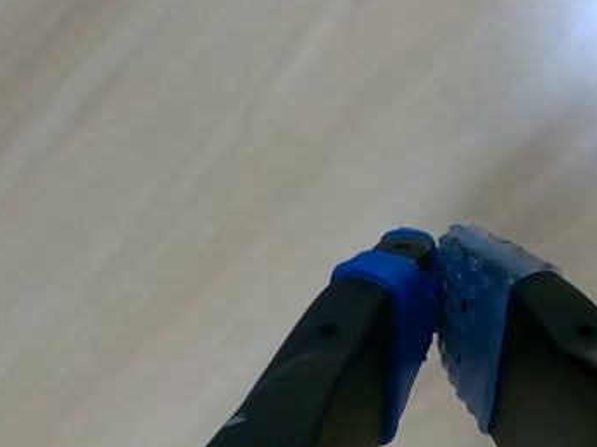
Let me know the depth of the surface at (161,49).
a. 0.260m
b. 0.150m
a
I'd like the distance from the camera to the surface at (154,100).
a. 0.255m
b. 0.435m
a
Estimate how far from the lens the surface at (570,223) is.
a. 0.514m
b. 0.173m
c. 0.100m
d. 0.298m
b
